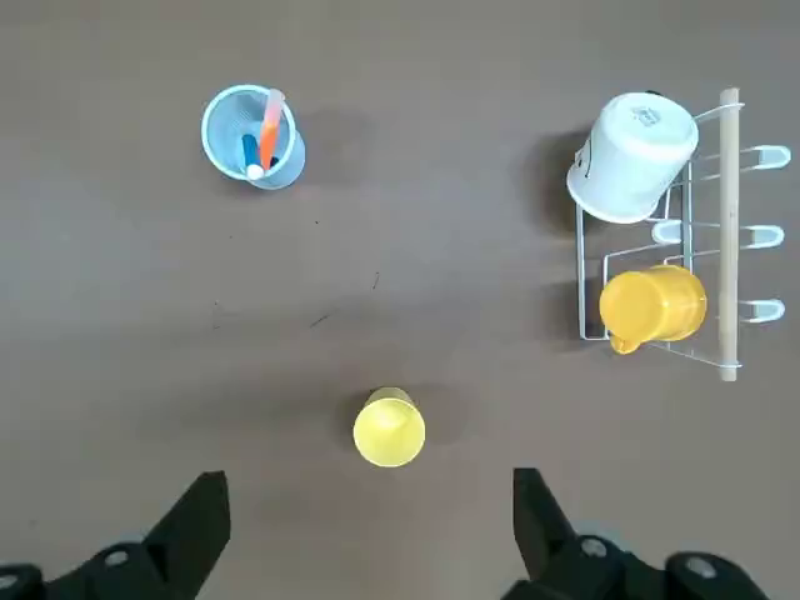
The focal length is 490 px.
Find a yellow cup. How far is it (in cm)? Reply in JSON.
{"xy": [388, 428], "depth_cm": 54.9}
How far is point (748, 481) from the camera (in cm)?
60.7
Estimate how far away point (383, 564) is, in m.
0.613
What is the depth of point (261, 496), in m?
0.602
